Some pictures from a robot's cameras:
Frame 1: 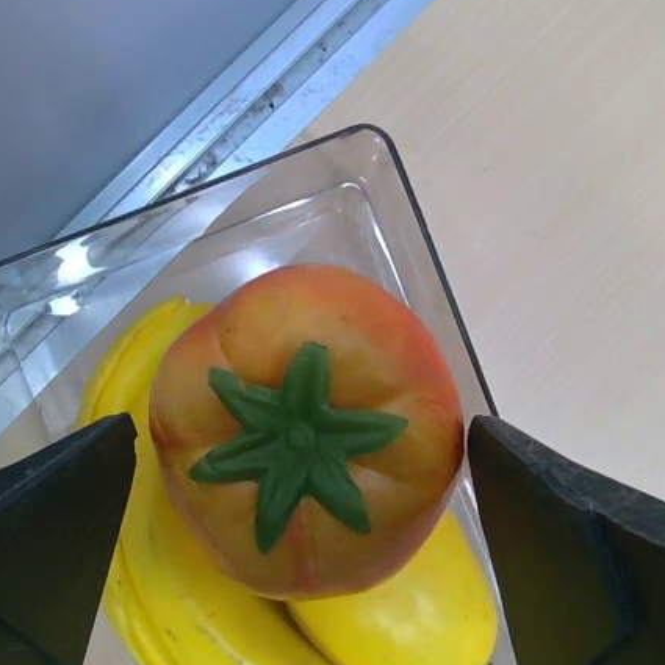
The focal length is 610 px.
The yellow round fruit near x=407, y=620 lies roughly 89 mm from the fingertips.
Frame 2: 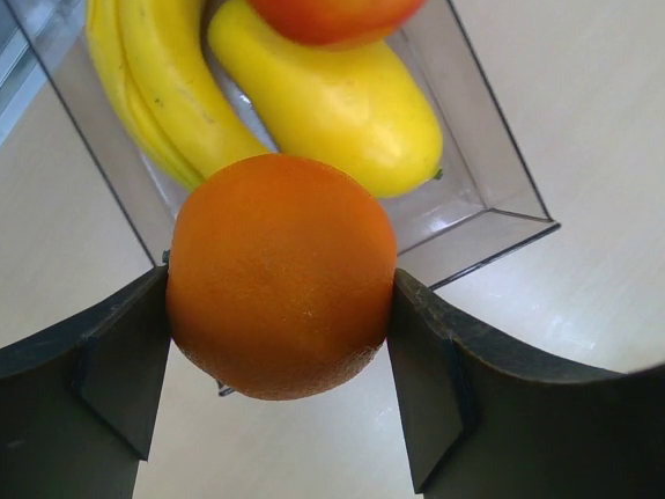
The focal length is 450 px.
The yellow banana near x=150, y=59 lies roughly 97 mm from the fingertips.
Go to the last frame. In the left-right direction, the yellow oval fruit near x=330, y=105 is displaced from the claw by 19 mm right.
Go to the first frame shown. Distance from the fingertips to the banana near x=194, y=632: 81 mm.
